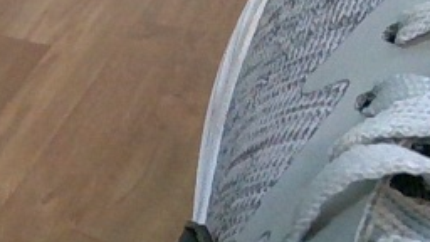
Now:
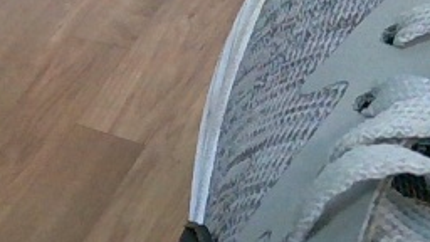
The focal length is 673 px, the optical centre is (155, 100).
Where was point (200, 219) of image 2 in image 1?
on the gripper
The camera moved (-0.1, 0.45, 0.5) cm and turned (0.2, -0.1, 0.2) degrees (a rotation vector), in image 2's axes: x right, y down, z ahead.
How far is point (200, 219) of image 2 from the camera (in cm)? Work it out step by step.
In image 1: it moves with the camera, so can't triangulate
Depth ≈ 10.7 cm
